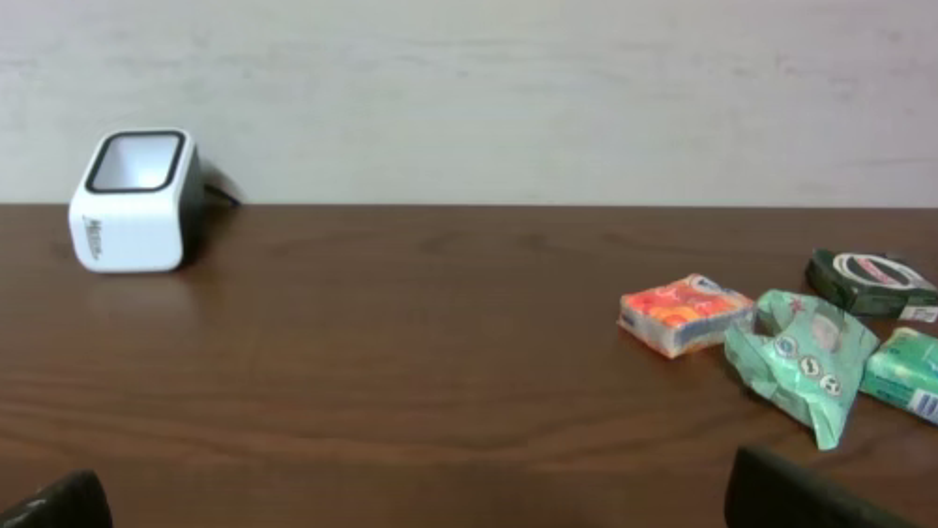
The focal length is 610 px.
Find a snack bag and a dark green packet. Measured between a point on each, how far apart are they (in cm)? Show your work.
Snack bag: pixel (680, 315), depth ~ 39.1 cm
Dark green packet: pixel (864, 283), depth ~ 43.2 cm
Offset across the image ~ 15.3 cm
Depth offset = 43.2 - 39.1 = 4.1 cm
Straight-line distance = sqrt(offset across the image**2 + depth offset**2) = sqrt(15.3**2 + 4.1**2) = 15.8 cm
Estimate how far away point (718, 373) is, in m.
0.38
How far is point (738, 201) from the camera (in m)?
0.60
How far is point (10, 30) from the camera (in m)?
0.53
